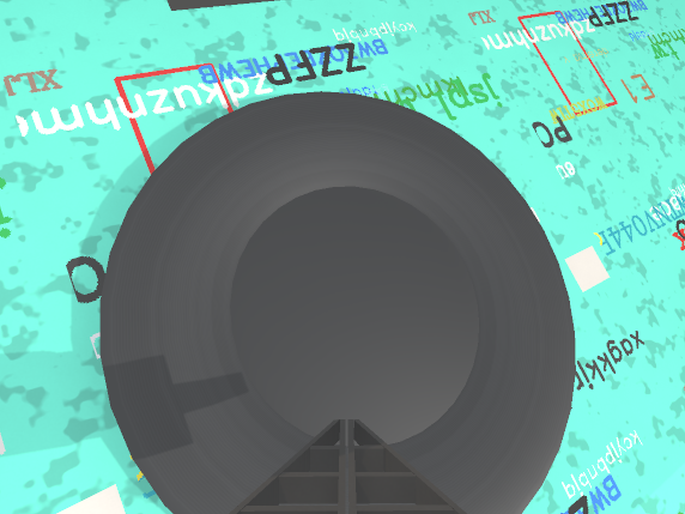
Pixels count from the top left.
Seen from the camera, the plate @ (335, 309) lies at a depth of 18 cm.
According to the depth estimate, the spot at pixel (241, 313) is 16 cm from the camera.
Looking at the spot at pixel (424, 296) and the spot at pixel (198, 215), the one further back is the spot at pixel (424, 296).
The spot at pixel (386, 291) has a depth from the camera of 19 cm.
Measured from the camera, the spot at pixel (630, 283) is 24 cm away.
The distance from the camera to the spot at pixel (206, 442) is 14 cm.
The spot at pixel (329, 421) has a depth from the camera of 16 cm.
